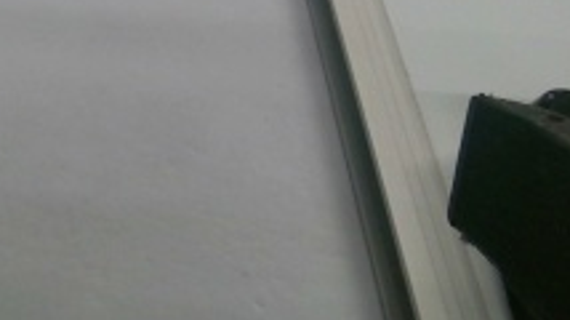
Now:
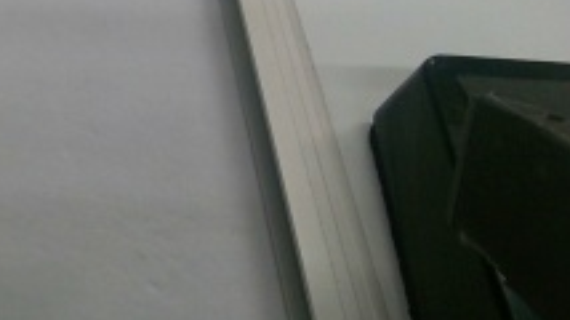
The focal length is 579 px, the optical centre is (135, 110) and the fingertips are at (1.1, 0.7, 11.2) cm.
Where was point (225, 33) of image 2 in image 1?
[318, 55]
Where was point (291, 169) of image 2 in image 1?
[397, 194]
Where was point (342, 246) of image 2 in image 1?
[450, 276]
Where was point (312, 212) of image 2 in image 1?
[420, 239]
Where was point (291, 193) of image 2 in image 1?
[398, 218]
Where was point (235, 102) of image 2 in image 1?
[333, 124]
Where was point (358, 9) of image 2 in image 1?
[456, 36]
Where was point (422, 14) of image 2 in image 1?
[529, 46]
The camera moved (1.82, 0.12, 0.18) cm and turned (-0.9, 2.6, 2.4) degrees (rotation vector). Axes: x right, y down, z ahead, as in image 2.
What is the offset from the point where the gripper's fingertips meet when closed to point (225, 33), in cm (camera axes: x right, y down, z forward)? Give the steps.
In image 1: (318, 55)
Lens distortion: small
Corrected for the turn = (318, 55) rotated by (0.9, -2.6, -2.4) degrees = (287, 40)
Disparity in x = 287 − 225 = 62 px
Pixels from centre = 287 − 135 = 152 px
Depth = (focal length × move right − pixels from centre × move ahead) ÷ disparity = (579 × 1.82 − 152 × 0.18) ÷ 62 = (1053.78 − 27.36) ÷ 62 = 1026.42 ÷ 62 = 16.6 cm
Right of the camera = (x − centre x) × depth ÷ focal length = (225 − 135) × 16.6 ÷ 579 = 2.6 cm
Down from the camera = (y − centre y) × depth ÷ focal length = (33 − 110) × 16.6 ÷ 579 = -2.2 cm
From the fingertips = (right, down, depth) − fingertips = (2.6, -2.2, 16.6) − (1.1, 0.7, 11.2) = (1.5, -2.9, 5.4) cm
Between the fingers? no
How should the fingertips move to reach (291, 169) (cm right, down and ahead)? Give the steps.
In image 1: (397, 194)
Lens distortion: small
Corrected for the turn = (397, 194) rotated by (0.9, -2.6, -2.4) degrees = (368, 173)
Disparity in x = 368 − 291 = 77 px
Pixels from centre = 368 − 135 = 233 px
Depth = (focal length × move right − pixels from centre × move ahead) ÷ disparity = (579 × 1.82 − 233 × 0.18) ÷ 77 = (1053.78 − 41.94) ÷ 77 = 1011.84 ÷ 77 = 13.1 cm
Right of the camera = (x − centre x) × depth ÷ focal length = (291 − 135) × 13.1 ÷ 579 = 3.5 cm
Down from the camera = (y − centre y) × depth ÷ focal length = (169 − 110) × 13.1 ÷ 579 = 1.3 cm
From the fingertips = (right, down, depth) − fingertips = (3.5, 1.3, 13.1) − (1.1, 0.7, 11.2) = (2.4, 0.6, 1.9) cm
Between the fingers? no
